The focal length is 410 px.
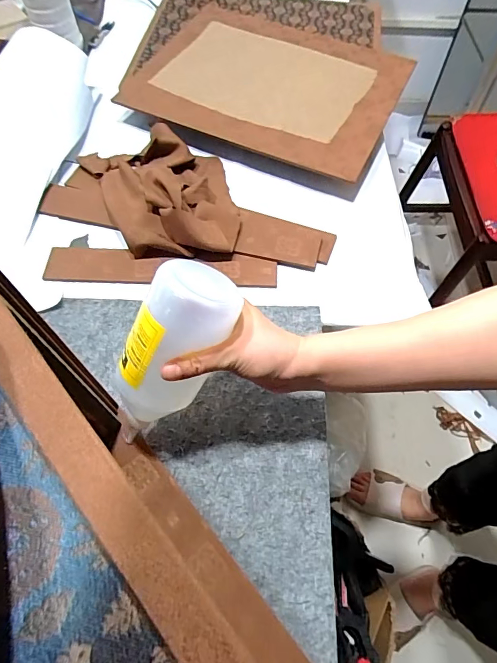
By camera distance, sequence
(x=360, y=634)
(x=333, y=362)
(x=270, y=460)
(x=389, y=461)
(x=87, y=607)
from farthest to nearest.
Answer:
(x=389, y=461), (x=360, y=634), (x=270, y=460), (x=333, y=362), (x=87, y=607)

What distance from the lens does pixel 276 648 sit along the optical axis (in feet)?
1.183

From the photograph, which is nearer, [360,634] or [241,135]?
[241,135]

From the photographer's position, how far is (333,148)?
2.048 feet

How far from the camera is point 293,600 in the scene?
378 millimetres

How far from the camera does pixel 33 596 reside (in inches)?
3.45

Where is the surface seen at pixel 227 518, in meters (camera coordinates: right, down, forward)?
(-0.021, 0.185, 0.410)

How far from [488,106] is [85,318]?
1.854 meters

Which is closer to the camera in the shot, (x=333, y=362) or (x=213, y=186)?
(x=333, y=362)

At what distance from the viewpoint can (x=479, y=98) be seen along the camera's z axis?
1.626 m

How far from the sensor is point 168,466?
433mm

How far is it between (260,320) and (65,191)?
0.431 metres

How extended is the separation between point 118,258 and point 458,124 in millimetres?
1048

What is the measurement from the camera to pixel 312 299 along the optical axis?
914 mm

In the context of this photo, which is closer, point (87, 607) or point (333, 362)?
point (87, 607)

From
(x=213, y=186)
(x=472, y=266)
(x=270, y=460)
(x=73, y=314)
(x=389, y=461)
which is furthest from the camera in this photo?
(x=389, y=461)

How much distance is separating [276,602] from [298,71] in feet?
2.542

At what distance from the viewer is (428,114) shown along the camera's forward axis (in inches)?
66.38

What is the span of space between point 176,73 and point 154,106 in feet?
0.298

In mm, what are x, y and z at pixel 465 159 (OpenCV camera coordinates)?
(591, -468, 1126)

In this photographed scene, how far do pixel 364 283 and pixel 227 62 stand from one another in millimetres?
494

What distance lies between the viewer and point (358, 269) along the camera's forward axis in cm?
88.5

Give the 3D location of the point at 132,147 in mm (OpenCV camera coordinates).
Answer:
(-202, -320, 722)
